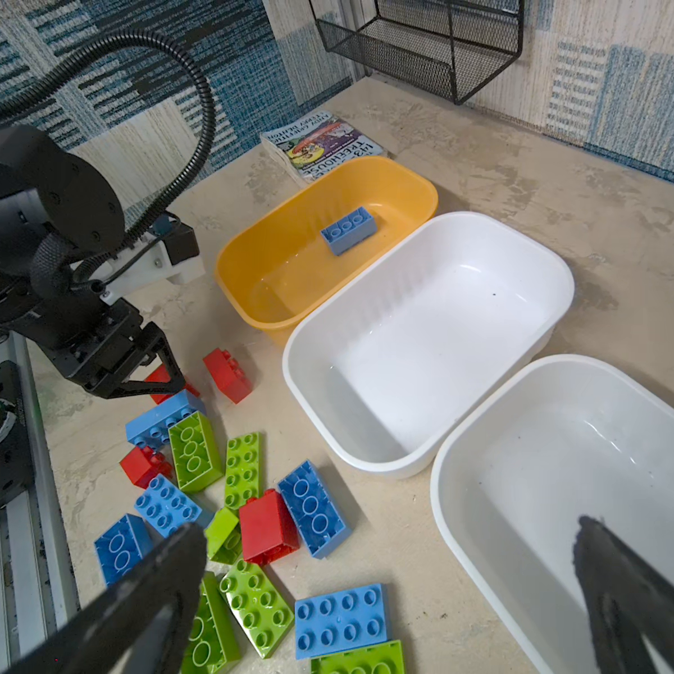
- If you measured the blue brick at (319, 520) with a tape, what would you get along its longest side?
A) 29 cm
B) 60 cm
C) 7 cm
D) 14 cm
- C
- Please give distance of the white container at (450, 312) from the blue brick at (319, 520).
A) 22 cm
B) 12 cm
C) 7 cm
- A
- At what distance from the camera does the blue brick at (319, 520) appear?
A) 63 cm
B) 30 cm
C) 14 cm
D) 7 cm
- B
